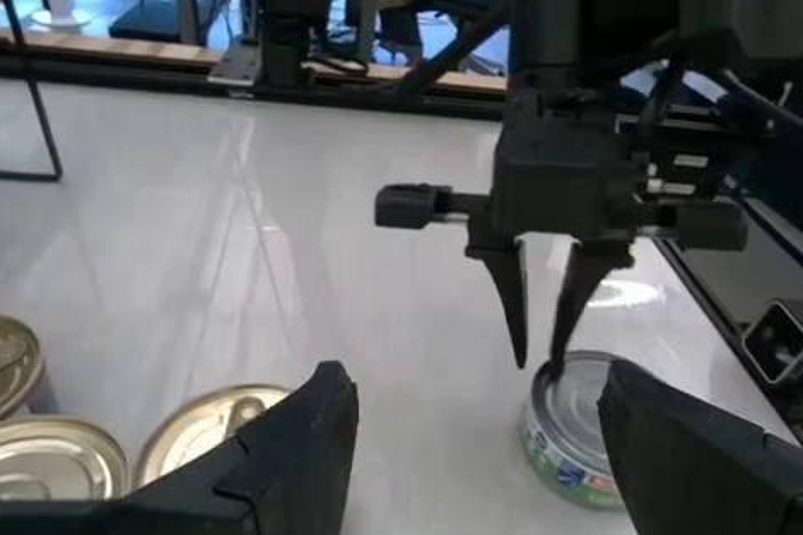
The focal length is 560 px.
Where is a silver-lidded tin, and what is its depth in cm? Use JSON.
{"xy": [559, 424], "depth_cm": 28.6}
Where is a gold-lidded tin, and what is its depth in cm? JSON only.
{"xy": [35, 458], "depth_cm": 22.0}
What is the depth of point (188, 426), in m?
0.242
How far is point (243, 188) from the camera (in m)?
0.491
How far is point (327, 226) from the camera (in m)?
0.462
